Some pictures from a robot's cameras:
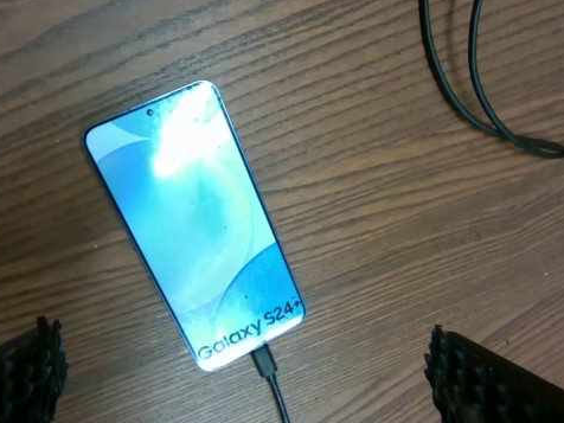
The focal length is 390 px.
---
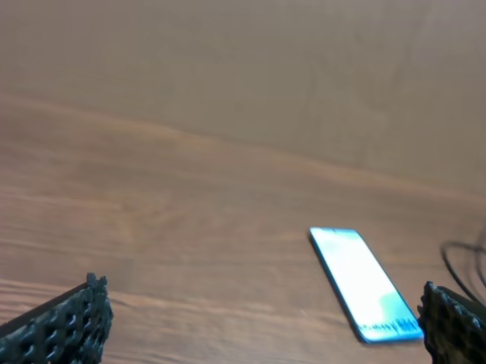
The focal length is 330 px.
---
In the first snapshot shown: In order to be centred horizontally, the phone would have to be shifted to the right.
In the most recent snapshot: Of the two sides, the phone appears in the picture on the right.
